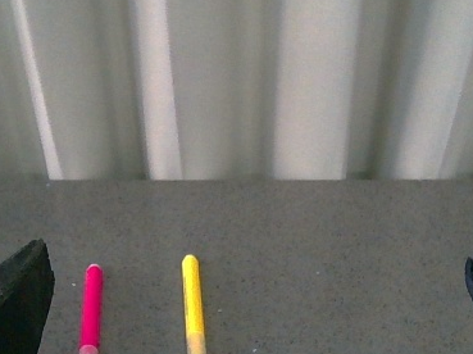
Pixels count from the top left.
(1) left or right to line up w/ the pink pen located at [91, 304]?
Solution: Left.
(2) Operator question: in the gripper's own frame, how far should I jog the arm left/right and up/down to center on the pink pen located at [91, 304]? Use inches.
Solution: 4.5 in left, then 11.1 in down.
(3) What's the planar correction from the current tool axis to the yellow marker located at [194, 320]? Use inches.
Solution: 0.9 in left, then 11.1 in down.
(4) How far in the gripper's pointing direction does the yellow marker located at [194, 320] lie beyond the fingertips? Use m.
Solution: 0.229 m.
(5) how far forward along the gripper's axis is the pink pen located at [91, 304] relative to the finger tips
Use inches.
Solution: 9.6 in.
